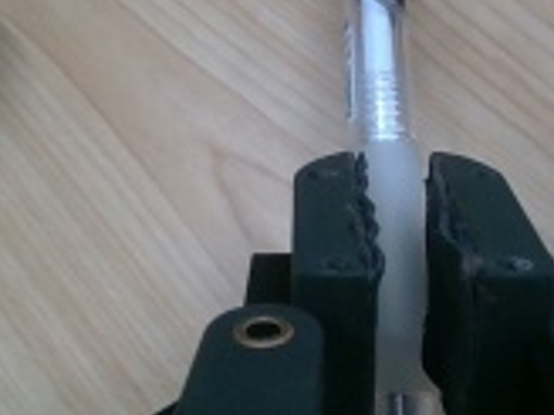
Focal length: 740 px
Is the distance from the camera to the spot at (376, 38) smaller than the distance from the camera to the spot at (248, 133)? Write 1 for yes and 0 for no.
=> 1
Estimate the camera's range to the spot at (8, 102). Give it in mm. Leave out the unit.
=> 148
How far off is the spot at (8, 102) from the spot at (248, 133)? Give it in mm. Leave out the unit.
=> 49
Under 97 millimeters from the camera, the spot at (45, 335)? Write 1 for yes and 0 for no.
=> 0
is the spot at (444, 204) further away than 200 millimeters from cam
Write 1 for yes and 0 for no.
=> 0
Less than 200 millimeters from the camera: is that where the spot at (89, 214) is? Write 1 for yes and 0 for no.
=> 1
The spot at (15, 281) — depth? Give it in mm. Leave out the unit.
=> 129
